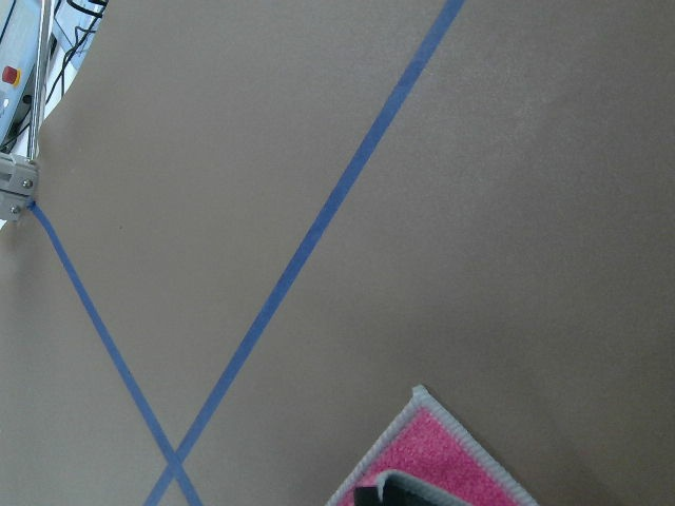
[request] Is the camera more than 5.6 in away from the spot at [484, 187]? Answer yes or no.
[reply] Yes
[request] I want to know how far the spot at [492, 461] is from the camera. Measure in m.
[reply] 0.199 m
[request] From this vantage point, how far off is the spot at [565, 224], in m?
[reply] 0.199 m
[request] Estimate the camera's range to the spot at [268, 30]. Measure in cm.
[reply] 33.8 cm
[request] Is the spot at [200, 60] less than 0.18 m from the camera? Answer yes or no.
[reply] No
